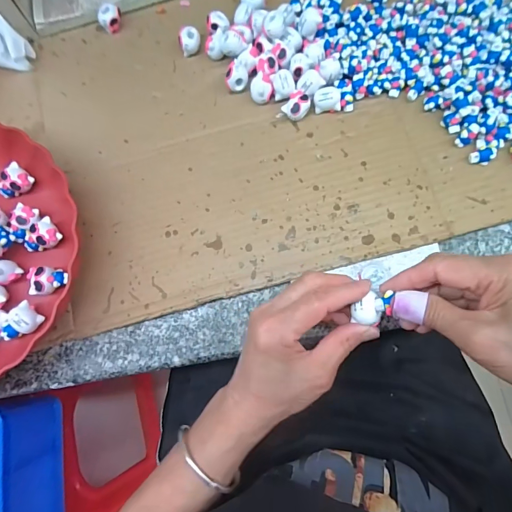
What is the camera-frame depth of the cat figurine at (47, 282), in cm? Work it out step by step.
Edges: (26, 278), (68, 278)
Physical size across the line of sight ≈ 3.8 cm
Apparent size = 68 − 26 = 42 px
Focal length ≈ 360 px
Depth = focal length × physical size / apparent size = 360 × 3.8 / 42 = 32.6 cm
